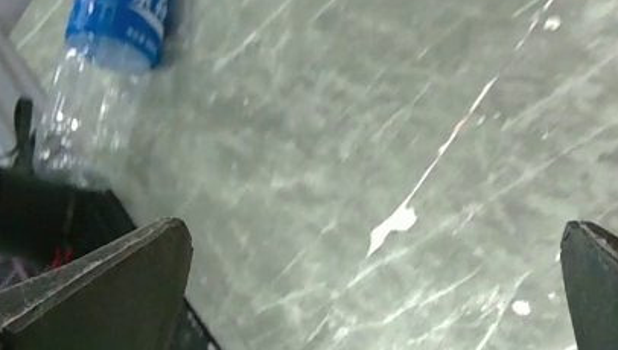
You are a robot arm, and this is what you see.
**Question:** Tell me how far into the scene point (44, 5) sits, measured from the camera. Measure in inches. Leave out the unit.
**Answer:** 26.5

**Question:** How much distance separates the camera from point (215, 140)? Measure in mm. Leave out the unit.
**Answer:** 455

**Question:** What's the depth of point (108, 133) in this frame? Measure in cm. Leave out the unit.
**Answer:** 53.3

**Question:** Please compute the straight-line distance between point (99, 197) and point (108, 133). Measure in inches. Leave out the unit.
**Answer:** 2.1

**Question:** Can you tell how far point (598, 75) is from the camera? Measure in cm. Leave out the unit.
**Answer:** 29.6

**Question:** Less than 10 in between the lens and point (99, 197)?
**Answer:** No.

